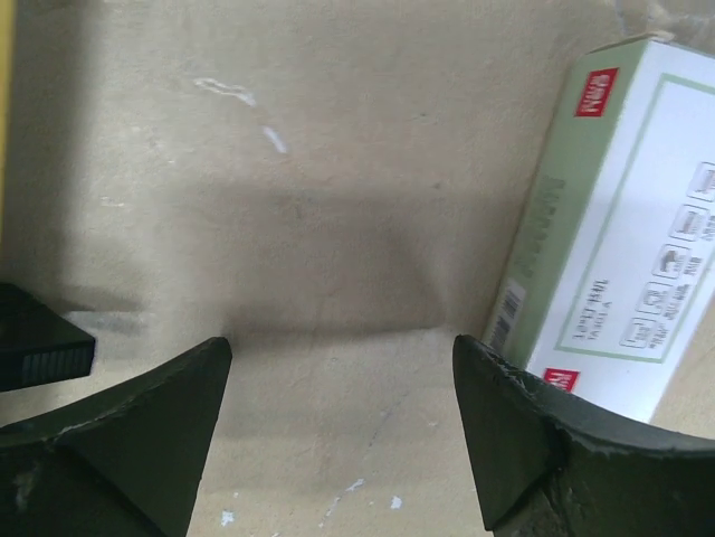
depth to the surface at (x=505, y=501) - 9.6 centimetres.
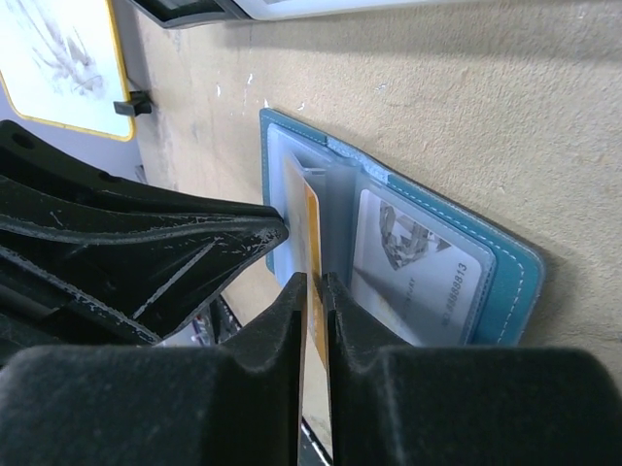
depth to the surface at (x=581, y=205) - 8.6 centimetres.
